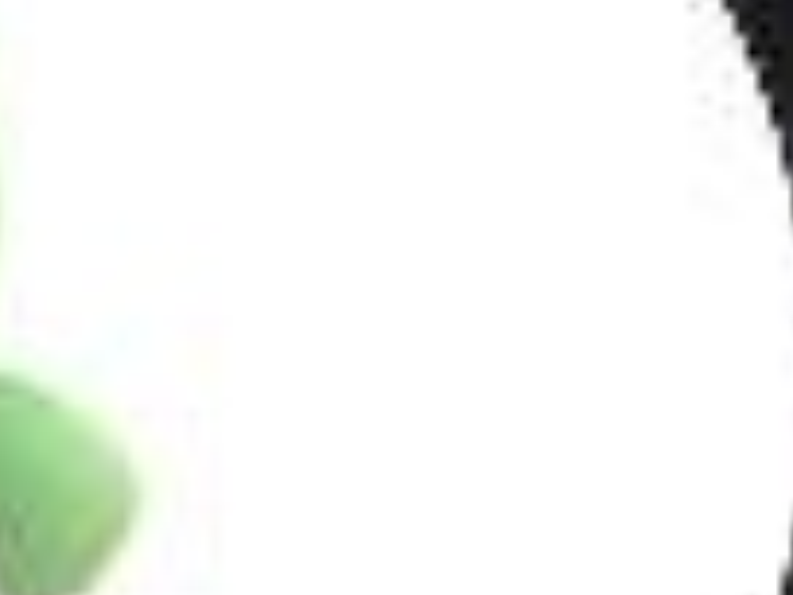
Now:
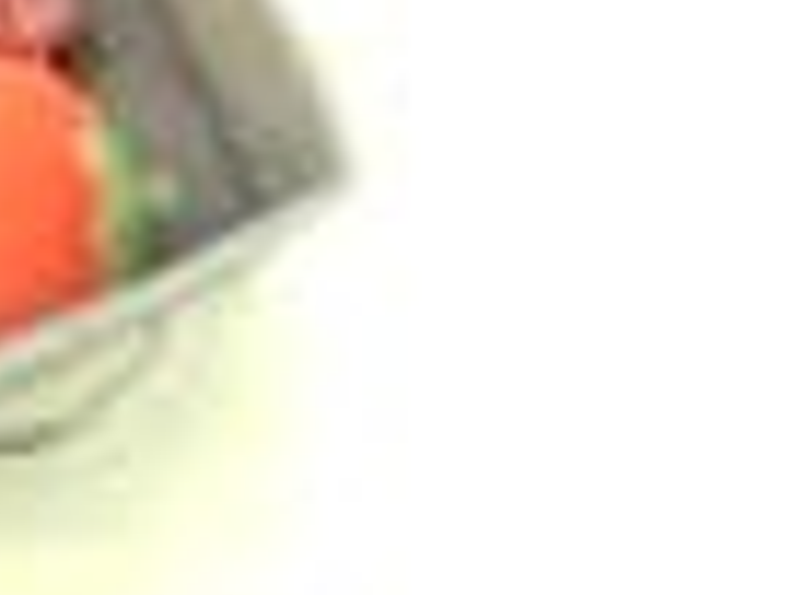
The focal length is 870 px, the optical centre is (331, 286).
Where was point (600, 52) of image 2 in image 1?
[129, 56]
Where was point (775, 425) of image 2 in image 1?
[348, 349]
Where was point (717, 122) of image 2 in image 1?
[248, 97]
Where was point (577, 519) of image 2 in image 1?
[165, 458]
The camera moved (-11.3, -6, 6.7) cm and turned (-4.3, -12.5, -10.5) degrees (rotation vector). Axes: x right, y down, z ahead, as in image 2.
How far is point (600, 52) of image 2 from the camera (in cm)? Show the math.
Same point in image 1: (129, 56)
Lens distortion: too large to triangulate
Depth: about 40.8 cm
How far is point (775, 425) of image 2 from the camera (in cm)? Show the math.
Same point in image 1: (348, 349)
Lens distortion: too large to triangulate
Depth: about 40.8 cm
